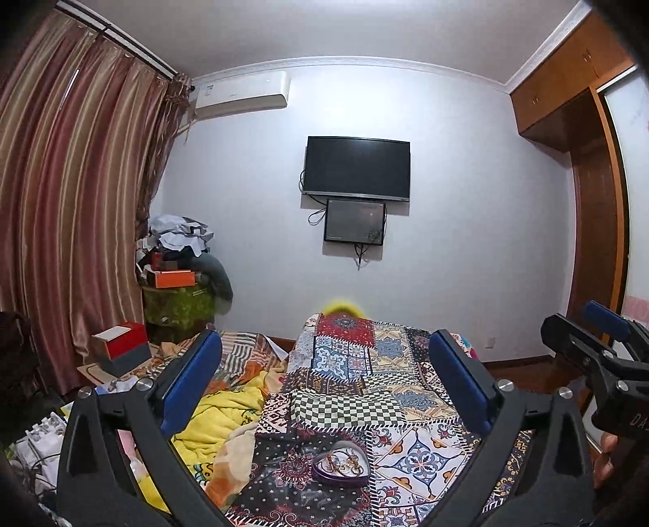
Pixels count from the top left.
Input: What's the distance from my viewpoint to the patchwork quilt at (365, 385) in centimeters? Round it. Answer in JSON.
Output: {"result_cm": 70}
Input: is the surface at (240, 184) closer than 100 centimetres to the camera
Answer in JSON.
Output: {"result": false}
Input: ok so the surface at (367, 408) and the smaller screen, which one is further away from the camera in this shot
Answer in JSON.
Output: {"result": "smaller screen"}
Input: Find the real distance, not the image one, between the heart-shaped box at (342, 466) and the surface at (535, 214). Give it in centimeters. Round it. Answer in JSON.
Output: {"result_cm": 223}
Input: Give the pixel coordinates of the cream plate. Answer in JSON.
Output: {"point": null}
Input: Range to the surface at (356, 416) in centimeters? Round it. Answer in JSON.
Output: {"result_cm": 47}
